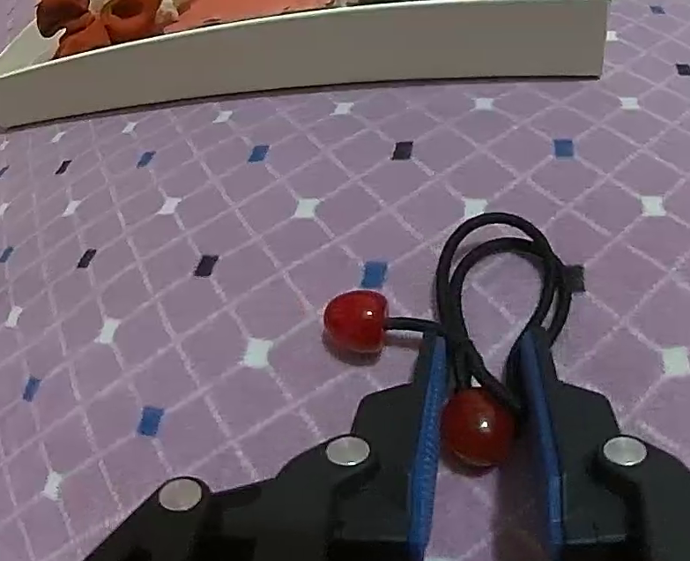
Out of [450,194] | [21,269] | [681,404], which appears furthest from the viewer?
[21,269]

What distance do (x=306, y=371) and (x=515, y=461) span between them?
0.055 m

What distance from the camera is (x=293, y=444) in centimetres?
12.5

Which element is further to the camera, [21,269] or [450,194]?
[21,269]

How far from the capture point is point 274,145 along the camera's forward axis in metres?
0.193

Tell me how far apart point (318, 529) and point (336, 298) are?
0.073 metres

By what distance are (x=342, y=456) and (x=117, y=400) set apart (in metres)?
0.091

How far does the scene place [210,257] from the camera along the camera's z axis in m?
0.167

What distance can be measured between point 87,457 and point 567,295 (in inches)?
5.38

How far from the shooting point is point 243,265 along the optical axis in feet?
0.531

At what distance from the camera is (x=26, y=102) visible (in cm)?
25.3

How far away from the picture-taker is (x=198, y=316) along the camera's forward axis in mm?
155

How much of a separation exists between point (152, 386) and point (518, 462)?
0.320 ft

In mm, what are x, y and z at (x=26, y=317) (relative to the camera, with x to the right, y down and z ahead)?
(-118, 16, 175)

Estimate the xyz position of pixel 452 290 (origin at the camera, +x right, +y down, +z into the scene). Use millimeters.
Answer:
(27, 3, 134)

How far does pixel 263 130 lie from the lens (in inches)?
7.89

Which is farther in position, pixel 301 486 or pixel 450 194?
pixel 450 194

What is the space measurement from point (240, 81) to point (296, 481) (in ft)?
0.592

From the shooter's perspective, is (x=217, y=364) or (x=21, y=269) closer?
(x=217, y=364)

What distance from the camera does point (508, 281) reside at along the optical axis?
5.33 inches

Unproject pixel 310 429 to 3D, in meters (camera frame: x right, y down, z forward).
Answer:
(-0.009, 0.035, 0.126)

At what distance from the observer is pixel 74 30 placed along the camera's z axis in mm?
254

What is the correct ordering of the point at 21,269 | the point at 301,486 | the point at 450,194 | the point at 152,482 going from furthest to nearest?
1. the point at 21,269
2. the point at 450,194
3. the point at 152,482
4. the point at 301,486
